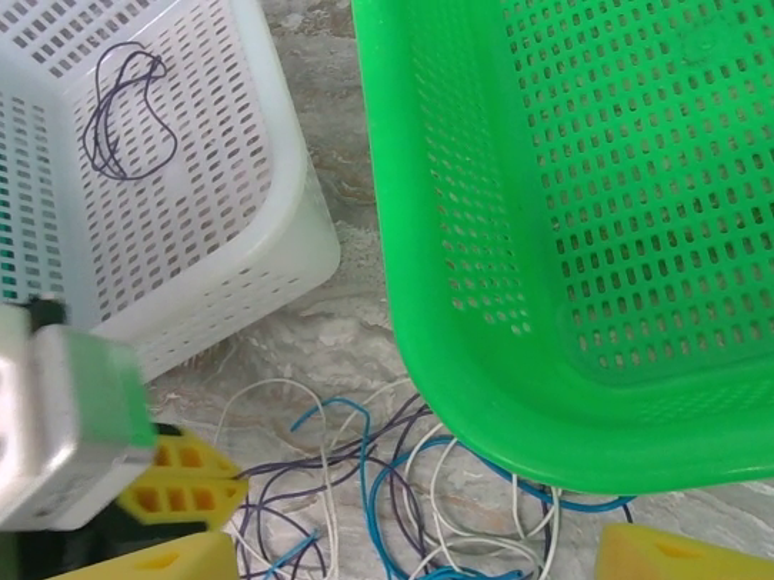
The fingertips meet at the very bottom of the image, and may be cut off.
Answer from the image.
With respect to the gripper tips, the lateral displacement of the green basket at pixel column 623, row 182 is 10 centimeters right.
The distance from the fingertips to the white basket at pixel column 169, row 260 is 32 centimeters.
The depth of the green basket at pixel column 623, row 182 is 26 centimeters.
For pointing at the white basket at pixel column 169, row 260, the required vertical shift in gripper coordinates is down.
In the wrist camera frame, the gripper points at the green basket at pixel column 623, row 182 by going up.
